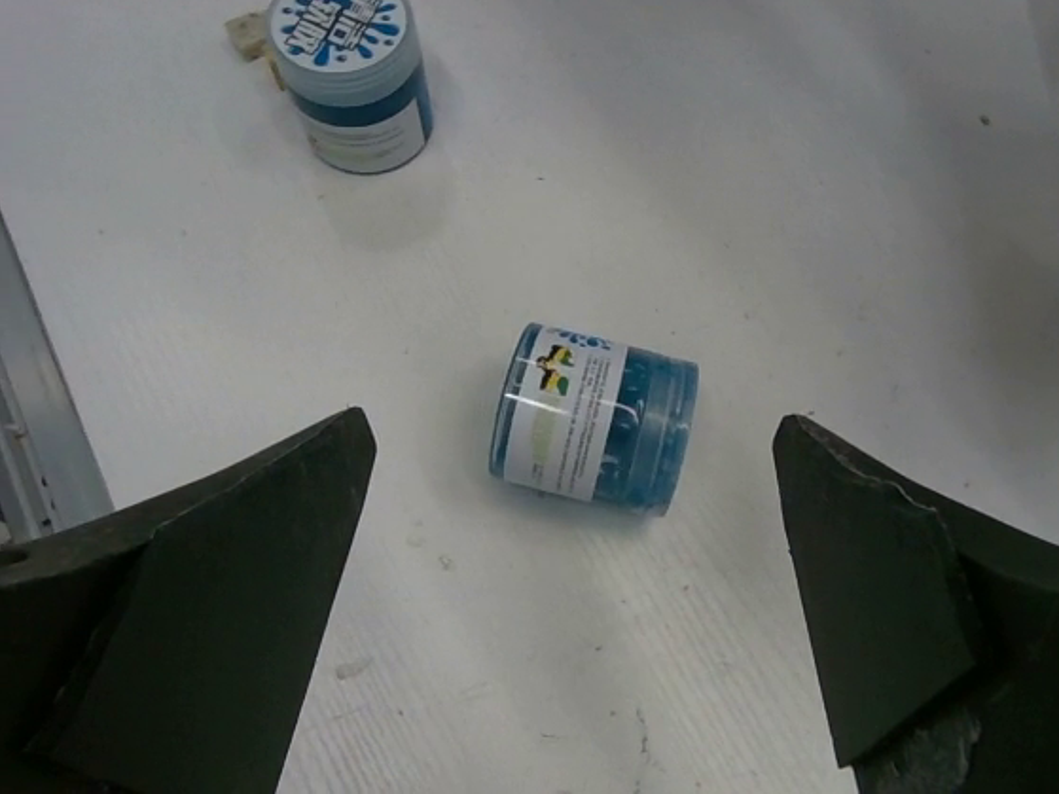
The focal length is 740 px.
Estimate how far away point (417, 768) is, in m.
0.275
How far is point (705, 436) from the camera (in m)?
0.335
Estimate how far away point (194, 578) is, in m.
0.086
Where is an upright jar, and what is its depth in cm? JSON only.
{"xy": [351, 71], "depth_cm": 31.2}
